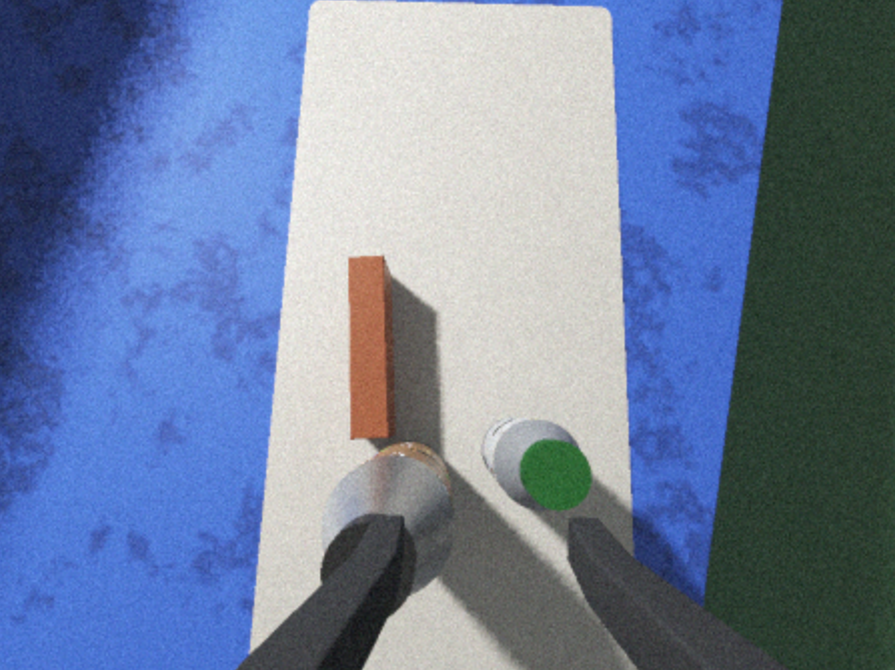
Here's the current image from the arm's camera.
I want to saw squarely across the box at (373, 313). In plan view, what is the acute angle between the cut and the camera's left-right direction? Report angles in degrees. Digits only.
7
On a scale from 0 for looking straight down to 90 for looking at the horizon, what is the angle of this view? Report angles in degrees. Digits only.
10
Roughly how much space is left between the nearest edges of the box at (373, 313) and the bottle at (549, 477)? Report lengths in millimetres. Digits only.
62
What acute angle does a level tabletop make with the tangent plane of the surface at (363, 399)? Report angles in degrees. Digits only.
0
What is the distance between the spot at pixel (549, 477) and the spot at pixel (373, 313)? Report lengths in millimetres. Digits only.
153
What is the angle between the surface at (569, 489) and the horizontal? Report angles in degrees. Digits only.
0
